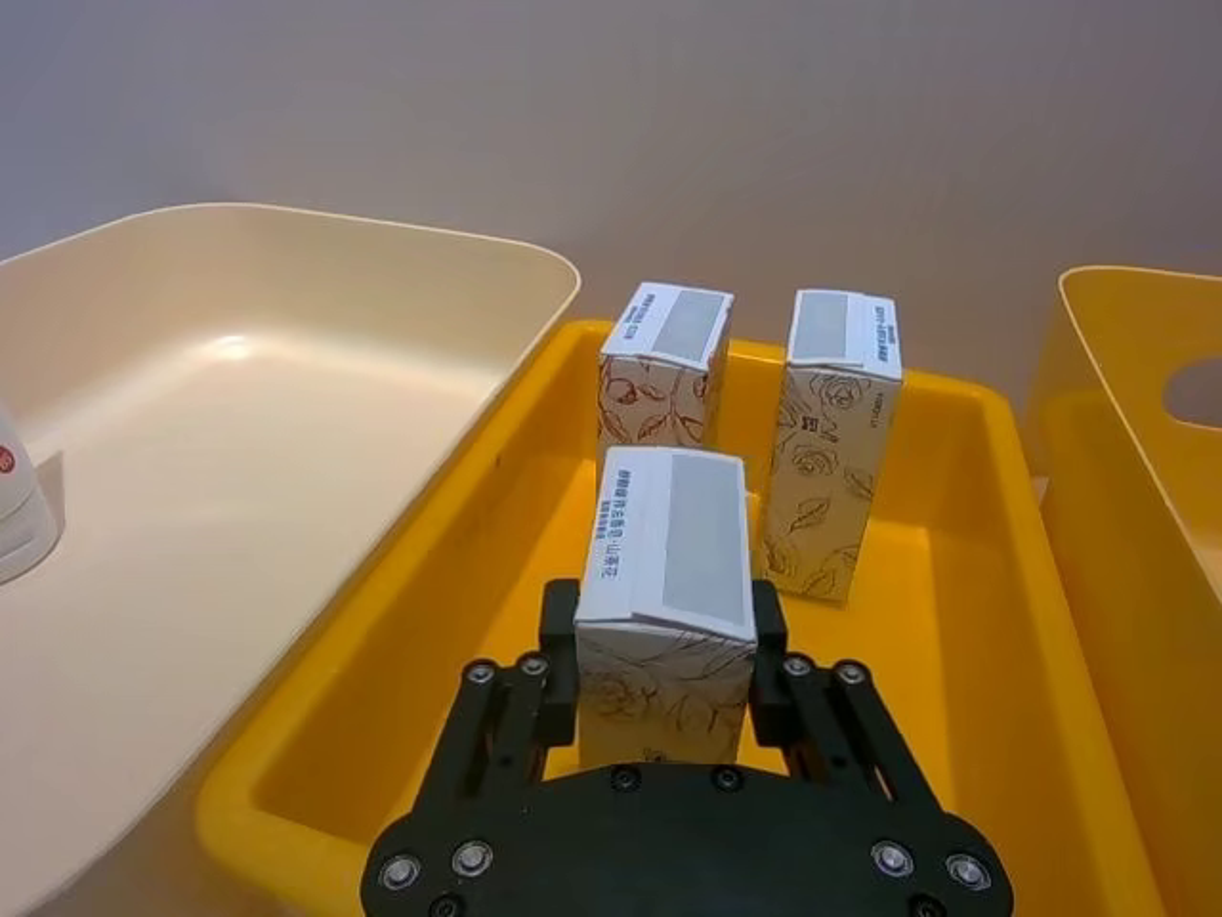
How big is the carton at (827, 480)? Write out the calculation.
Actual size ≈ 11.1 cm
Endpoints: (810, 596), (855, 293)
Size in the image = √((855 - 810)² + (596 - 293)²) = 306 px
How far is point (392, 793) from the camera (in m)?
0.20
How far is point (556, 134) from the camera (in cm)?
34.3
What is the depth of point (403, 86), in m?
0.35
